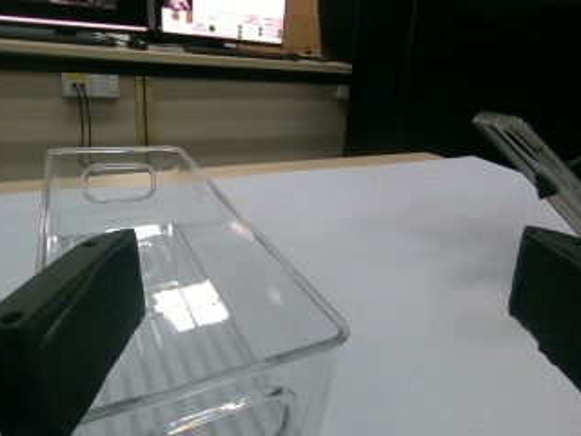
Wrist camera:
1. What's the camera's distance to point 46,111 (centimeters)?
About 126.3 cm
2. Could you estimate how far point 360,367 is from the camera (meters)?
About 0.220 m
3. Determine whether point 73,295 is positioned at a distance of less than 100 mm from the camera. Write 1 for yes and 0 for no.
1
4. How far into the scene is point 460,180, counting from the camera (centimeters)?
About 58.2 cm
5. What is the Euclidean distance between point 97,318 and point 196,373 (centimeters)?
About 15.2 cm
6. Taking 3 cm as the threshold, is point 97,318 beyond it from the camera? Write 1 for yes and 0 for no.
1
